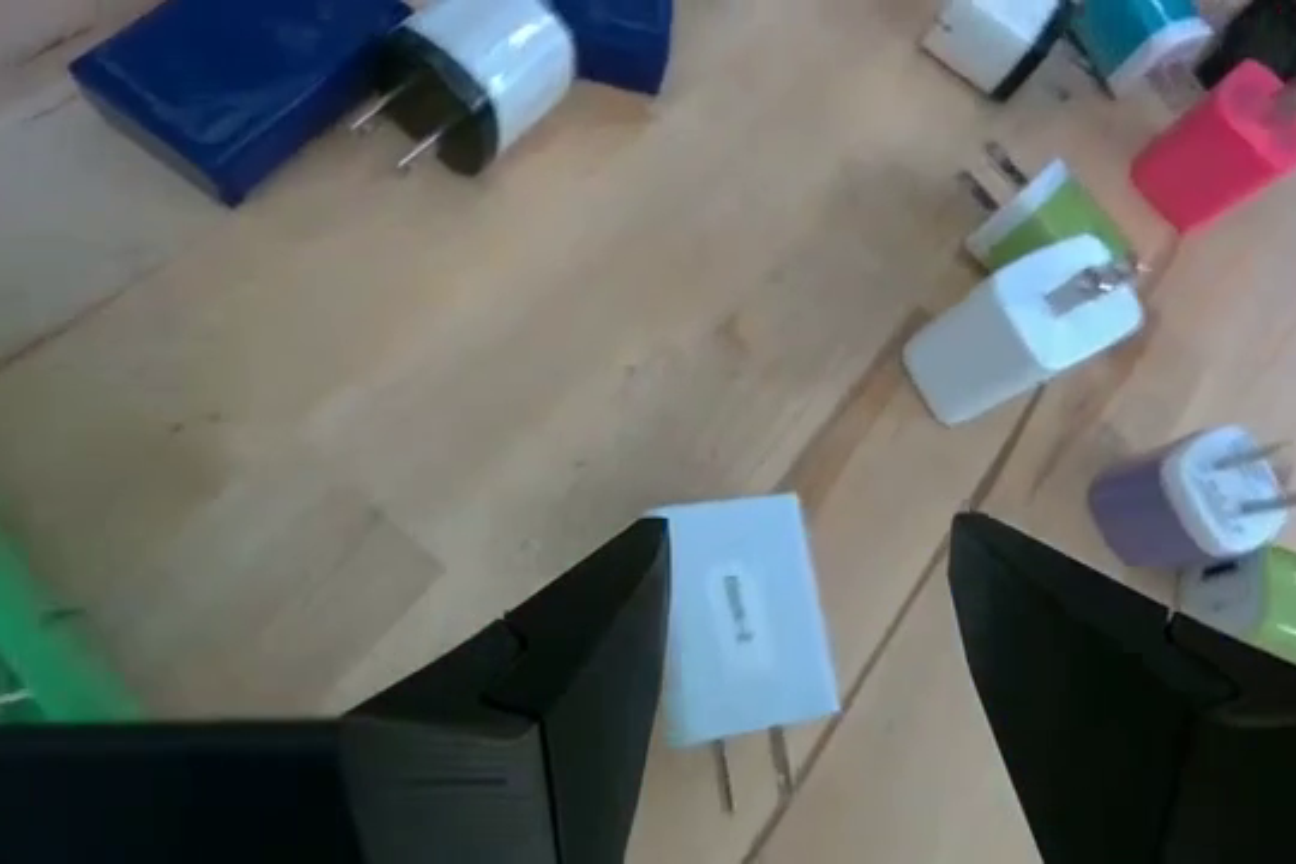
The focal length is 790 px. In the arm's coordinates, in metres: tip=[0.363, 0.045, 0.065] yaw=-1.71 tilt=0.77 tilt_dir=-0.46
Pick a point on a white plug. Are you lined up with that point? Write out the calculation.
White plug: at (740, 646)
Spot straight below the gripper: (723, 613)
Gap right in the picture ~ 0.004 m
Gap up in the picture ~ -0.007 m
Picture right, in the arm's axes = (cos(yaw), sin(yaw)) = (cos(-1.71), sin(-1.71)) = (-0.139, -0.990)
Picture up, in the arm's axes = (-sin(yaw), cos(yaw)) = (0.990, -0.139)
Move = gap right * picture right + gap up * picture up = 0.004 * (-0.139, -0.990) + (-0.007) * (0.990, -0.139) = (-0.007, -0.003) m
Goal = tip + move = (0.363, 0.045) + (-0.007, -0.003) = (0.356, 0.042) m
Length of the move = sqrt((-0.007)**2 + (-0.003)**2) = 0.008 m
Lined up (within 0.02 m)? 0.008 < 0.02, so yes
